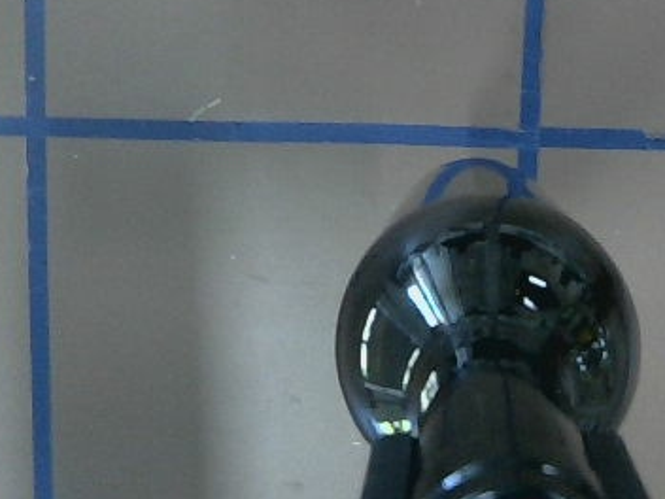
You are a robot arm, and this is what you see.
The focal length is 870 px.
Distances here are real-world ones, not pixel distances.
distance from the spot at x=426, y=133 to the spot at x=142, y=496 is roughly 24.0 cm
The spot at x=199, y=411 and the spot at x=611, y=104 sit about 25.8 cm from each other.
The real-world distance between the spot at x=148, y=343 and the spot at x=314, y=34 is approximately 17.8 cm.
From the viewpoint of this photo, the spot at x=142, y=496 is 48.3 cm away.
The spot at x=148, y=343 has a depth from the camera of 46.4 cm.
